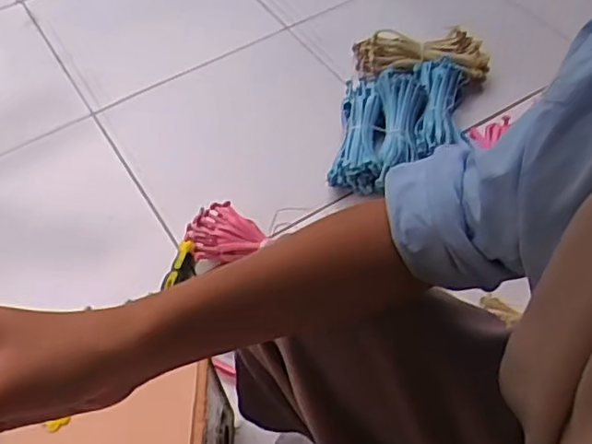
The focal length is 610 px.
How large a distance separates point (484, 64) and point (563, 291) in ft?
2.688

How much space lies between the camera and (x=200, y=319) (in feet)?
0.987

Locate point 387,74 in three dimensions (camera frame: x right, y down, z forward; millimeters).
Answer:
(140, -226, 936)

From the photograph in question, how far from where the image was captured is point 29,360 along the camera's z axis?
249mm

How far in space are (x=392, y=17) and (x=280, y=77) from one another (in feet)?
0.987

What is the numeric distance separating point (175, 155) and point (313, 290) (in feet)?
2.781

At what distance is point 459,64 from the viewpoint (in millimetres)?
975

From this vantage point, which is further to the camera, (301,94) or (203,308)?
(301,94)

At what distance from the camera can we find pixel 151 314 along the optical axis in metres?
0.287

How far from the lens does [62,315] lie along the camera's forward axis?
0.274 m

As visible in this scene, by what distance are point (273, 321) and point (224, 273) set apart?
40 millimetres

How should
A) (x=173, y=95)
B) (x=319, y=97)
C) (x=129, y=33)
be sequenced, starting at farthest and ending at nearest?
(x=129, y=33), (x=319, y=97), (x=173, y=95)

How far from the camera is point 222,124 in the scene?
45.23 inches

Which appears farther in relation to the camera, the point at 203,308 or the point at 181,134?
the point at 181,134

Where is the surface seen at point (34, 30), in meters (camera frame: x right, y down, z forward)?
(-0.505, -0.370, 1.188)

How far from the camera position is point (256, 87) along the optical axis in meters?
1.128

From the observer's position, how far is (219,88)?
1.103m

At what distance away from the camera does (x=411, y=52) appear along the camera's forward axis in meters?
1.000

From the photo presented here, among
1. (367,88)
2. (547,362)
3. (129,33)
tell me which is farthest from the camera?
(129,33)

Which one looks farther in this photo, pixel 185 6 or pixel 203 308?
pixel 185 6

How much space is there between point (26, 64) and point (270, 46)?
1.738 ft

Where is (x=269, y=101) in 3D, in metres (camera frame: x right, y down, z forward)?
(-0.049, -0.226, 1.155)

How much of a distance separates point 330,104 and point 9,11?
650 millimetres
